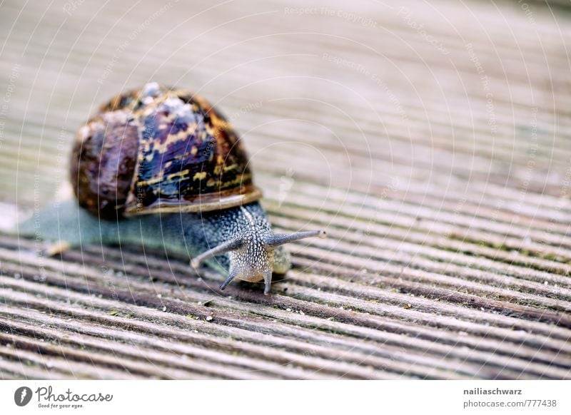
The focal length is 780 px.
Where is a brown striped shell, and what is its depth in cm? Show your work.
Pixel: (159, 157)
Opposite edges: (73, 154), (248, 161)
Apparent size = sqrt((248 - 73)^2 + (161 - 154)^2) = 175 px
Real size: about 2.9 cm
Depth = focal length * real size / apparent size = 780 * 2.9 / 175 = 12.9 cm
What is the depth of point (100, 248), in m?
0.135
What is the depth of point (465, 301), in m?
0.119
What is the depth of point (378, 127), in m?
0.159
